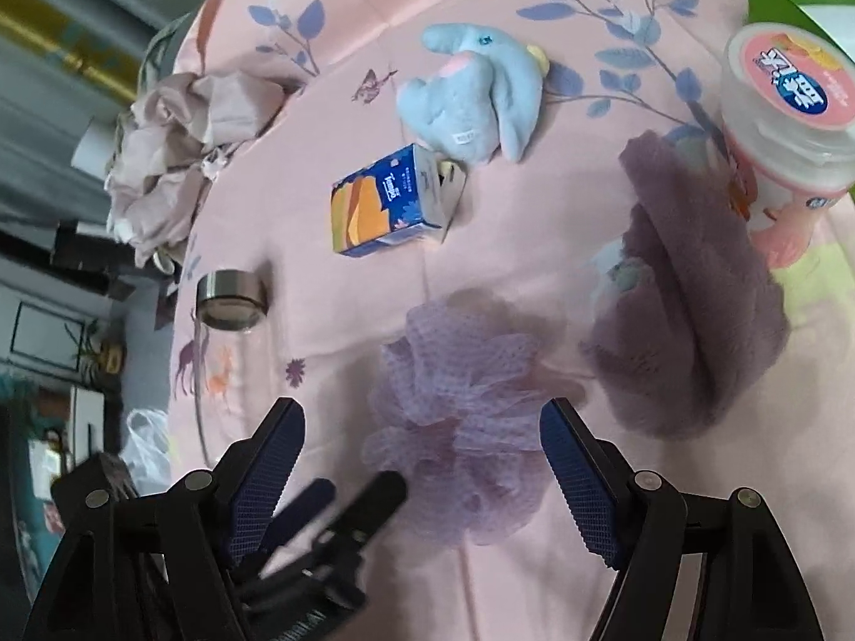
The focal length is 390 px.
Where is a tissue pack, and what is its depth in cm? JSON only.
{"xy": [391, 203], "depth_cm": 21.7}
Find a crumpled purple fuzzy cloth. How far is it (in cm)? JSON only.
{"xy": [688, 323], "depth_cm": 13.2}
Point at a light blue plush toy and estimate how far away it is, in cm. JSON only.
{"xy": [476, 91], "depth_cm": 18.6}
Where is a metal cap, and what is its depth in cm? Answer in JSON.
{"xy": [232, 301], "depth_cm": 30.3}
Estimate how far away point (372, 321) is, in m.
0.263
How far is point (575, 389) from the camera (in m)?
0.179
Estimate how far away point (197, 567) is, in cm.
4.6
